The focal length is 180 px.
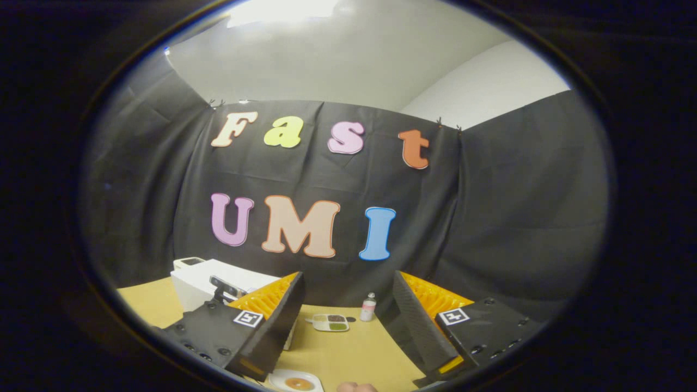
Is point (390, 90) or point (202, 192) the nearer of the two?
point (202, 192)

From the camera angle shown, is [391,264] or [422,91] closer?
[391,264]

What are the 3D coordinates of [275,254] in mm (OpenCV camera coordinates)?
(-359, 300, 755)

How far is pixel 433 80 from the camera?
1.613 m

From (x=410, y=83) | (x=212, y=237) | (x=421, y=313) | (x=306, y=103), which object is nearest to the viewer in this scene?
(x=421, y=313)

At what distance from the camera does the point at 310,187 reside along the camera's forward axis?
2.750 ft

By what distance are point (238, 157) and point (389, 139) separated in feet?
2.842

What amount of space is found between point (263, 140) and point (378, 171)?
67.3 centimetres

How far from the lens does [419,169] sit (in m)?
0.897

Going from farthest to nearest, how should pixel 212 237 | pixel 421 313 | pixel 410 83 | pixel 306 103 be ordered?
pixel 410 83
pixel 306 103
pixel 212 237
pixel 421 313

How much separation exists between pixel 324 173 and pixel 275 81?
219.9cm

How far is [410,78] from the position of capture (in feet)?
5.561

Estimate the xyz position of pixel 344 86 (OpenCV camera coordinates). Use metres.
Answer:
(-0.063, -1.833, 2.007)

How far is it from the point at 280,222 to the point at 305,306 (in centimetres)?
50.3

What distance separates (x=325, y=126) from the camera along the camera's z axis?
3.029 feet

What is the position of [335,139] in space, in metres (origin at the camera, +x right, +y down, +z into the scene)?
(-0.075, -0.376, 0.906)

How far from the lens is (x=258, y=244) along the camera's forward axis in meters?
0.750

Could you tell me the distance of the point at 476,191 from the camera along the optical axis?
0.744 metres

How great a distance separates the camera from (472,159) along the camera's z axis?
2.690 feet

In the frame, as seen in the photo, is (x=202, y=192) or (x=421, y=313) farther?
(x=202, y=192)

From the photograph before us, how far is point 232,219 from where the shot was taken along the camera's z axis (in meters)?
0.738

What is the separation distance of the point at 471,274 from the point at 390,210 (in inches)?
21.87

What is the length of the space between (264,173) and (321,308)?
2.738 feet
